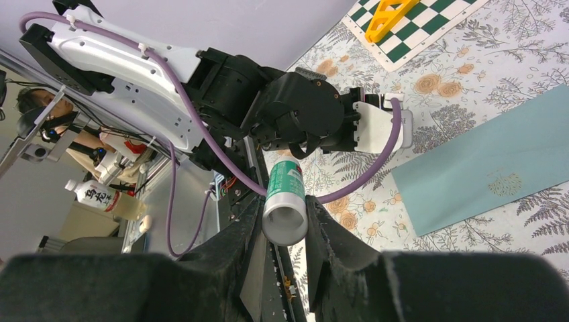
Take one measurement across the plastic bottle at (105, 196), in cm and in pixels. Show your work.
Actual span ≈ 7.3 cm
Opposite edges: (101, 209), (109, 187)
Span in pixels = √((109 − 101)² + (209 − 187)²) = 23 px
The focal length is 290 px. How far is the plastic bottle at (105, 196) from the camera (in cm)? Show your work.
Distance = focal length × actual span / span in pixels = 290 × 7.3 / 23 = 92.0 cm
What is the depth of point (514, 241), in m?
0.293
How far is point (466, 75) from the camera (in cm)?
42.4
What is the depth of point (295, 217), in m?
0.120
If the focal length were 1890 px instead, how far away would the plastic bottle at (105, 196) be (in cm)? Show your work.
Distance = focal length × actual span / span in pixels = 1890 × 7.3 / 23 = 599.9 cm
